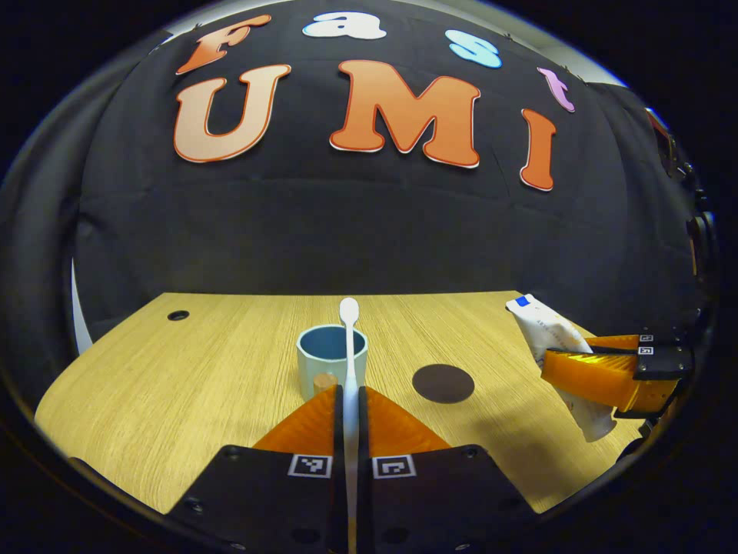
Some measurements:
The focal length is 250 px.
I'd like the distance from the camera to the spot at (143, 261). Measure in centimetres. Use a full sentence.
Looking through the camera, the spot at (143, 261) is about 53.9 centimetres away.
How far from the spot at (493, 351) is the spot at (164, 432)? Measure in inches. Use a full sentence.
distance from the spot at (164, 432) to the spot at (493, 351) is roughly 22.5 inches
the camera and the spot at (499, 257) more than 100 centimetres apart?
nope
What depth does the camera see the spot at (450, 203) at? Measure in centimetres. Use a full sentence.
Measured from the camera, the spot at (450, 203) is 62.9 centimetres away.
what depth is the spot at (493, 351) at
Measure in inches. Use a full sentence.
The depth of the spot at (493, 351) is 17.4 inches.
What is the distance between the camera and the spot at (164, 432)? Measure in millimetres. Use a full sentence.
The range from the camera to the spot at (164, 432) is 170 millimetres.
